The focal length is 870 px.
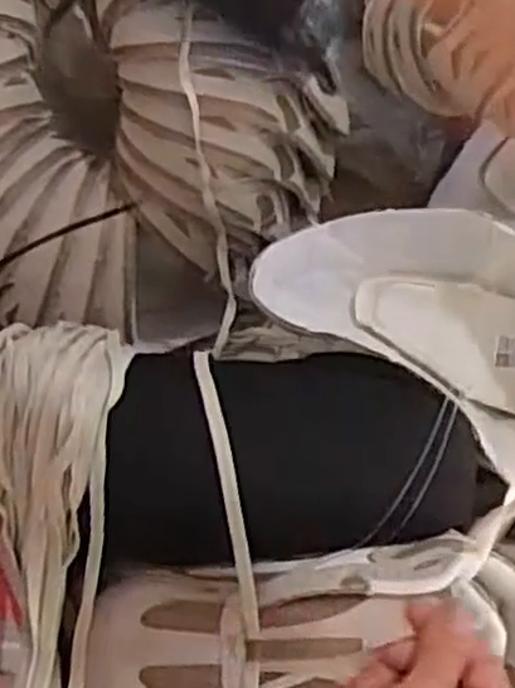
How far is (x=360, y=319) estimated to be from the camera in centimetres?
60.9

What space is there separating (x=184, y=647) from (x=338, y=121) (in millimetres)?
500

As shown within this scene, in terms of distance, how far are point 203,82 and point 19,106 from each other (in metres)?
0.155

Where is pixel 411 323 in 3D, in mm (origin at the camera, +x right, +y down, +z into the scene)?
(109, -16, 620)

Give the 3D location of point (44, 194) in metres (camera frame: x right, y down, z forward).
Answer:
(-0.173, -0.122, 0.697)

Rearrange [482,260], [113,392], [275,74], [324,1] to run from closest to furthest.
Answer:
[113,392] → [482,260] → [275,74] → [324,1]

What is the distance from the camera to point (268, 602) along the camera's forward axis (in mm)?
480

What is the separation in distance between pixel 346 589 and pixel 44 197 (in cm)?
39.9

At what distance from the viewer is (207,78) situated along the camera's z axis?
65.1cm

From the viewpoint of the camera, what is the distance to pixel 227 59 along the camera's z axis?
25.67 inches

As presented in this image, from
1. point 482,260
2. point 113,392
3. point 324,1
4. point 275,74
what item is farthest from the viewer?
point 324,1

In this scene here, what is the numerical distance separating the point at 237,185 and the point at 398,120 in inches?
9.49

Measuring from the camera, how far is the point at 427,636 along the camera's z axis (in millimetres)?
402

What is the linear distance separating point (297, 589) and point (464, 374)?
209mm

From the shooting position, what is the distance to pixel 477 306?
0.626 metres

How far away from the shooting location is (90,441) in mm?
484

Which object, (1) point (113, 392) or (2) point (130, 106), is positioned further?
(2) point (130, 106)

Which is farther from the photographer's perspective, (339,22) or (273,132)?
(339,22)

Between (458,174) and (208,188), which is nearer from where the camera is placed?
(208,188)

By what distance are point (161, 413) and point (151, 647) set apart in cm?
15.0

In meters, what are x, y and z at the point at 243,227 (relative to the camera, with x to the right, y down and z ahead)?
(-0.012, -0.098, 0.724)

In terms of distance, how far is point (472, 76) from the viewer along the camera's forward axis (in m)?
0.737

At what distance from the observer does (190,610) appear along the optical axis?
0.479m
